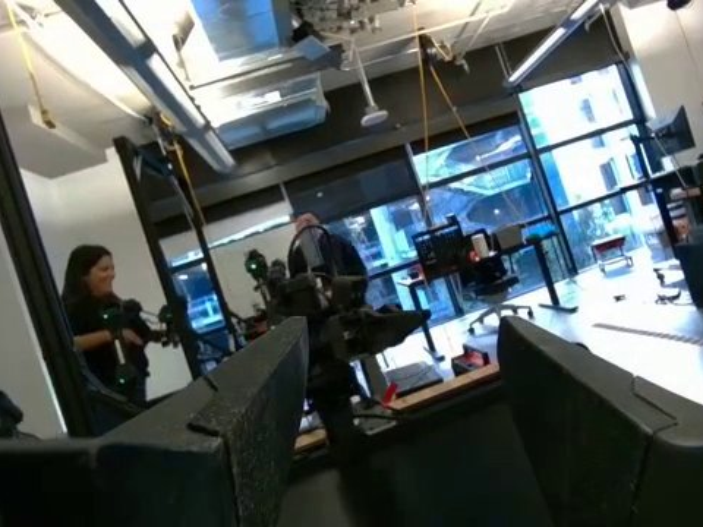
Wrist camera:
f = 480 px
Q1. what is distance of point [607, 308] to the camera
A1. About 375.6 cm.

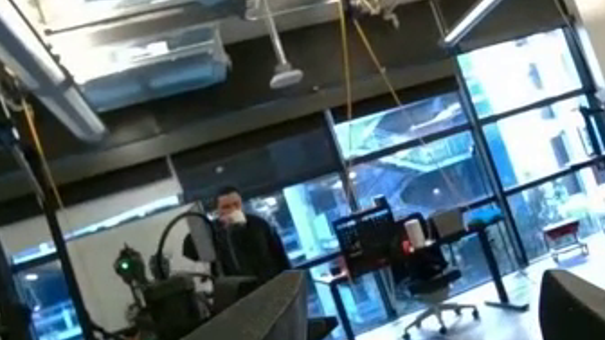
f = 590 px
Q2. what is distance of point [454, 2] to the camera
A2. About 530.2 cm.

